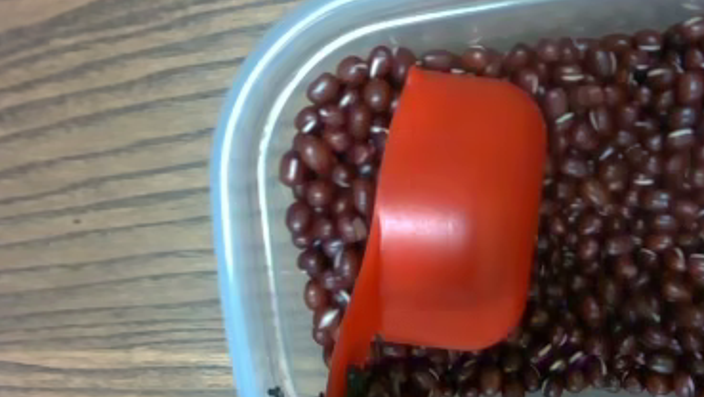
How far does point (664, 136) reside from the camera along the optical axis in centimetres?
14.5

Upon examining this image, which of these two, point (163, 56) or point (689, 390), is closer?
point (689, 390)

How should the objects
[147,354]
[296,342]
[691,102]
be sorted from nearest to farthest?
1. [691,102]
2. [296,342]
3. [147,354]

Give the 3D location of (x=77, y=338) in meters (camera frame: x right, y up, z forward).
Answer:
(-0.096, -0.049, 0.214)

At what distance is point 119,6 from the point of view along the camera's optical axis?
0.656ft

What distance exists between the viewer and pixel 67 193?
8.25 inches

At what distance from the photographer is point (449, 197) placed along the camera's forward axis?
11.5 centimetres

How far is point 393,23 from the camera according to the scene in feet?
0.537

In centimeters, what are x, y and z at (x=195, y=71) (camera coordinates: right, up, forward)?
(-5.0, 4.0, 19.7)

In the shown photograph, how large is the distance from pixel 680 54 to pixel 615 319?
6.5 cm

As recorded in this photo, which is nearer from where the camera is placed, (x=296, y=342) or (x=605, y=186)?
(x=605, y=186)

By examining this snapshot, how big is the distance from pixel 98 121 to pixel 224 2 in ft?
0.190

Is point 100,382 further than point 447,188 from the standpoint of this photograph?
Yes

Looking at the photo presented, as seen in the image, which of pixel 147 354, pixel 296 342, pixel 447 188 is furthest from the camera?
pixel 147 354

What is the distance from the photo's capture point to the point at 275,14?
0.191m

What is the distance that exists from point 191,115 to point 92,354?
9.1 cm

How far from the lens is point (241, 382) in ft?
0.658

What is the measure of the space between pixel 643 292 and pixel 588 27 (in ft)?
0.224

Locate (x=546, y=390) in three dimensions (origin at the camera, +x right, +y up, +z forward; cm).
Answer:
(5.1, -5.0, 16.0)

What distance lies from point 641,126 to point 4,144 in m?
0.199

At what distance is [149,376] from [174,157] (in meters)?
0.076

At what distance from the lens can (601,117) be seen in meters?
0.145

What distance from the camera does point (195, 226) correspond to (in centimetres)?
20.3
